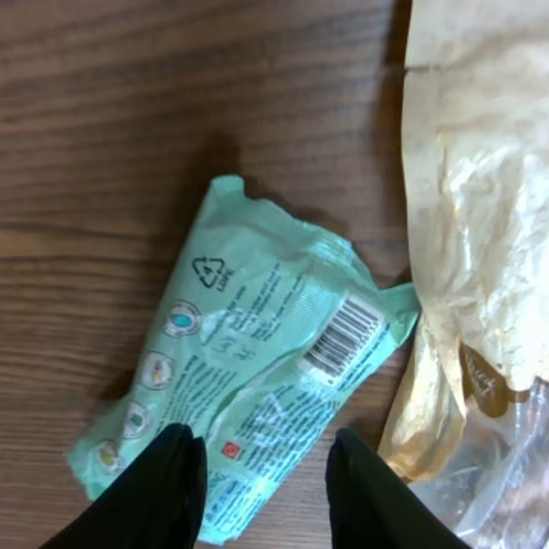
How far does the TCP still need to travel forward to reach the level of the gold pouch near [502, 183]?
5.0 cm
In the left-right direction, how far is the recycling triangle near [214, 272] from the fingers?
1.2 cm to the left
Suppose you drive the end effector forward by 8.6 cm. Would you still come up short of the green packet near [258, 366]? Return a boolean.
False
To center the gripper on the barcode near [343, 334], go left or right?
Right
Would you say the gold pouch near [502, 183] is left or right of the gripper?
Right
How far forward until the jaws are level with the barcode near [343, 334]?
5.0 cm
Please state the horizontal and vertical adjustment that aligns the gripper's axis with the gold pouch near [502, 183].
6.2 cm to the right, then 3.9 cm up
